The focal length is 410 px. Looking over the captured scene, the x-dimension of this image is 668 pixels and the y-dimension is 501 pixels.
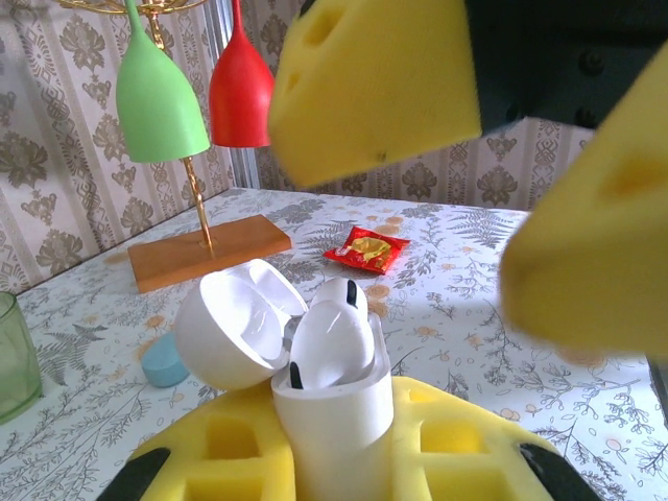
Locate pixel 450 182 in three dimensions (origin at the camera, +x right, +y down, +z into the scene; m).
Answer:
(0.208, -0.128, 0.751)

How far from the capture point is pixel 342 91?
0.08 meters

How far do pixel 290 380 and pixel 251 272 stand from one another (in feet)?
0.09

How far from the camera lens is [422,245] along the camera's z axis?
0.58 m

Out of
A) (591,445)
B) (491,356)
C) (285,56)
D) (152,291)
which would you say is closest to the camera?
(285,56)

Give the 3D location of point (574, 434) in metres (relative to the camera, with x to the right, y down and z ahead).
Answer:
(0.171, 0.132, 0.290)

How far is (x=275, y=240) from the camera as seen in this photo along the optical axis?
0.59 meters

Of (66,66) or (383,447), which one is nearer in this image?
(383,447)

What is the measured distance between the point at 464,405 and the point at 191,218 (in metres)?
0.73

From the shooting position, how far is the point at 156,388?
1.185 feet

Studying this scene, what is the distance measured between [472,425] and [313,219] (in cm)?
63.3

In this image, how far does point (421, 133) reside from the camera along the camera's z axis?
97 millimetres

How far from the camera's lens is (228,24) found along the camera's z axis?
78.9cm

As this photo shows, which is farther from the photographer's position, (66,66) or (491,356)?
(66,66)

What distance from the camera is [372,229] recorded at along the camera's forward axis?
644mm

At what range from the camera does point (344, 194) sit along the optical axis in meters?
0.86

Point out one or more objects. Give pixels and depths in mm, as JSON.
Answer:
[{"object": "white charging case", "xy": [333, 418], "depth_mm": 62}, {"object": "white earbud", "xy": [333, 336], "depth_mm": 71}]

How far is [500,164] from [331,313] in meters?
0.71
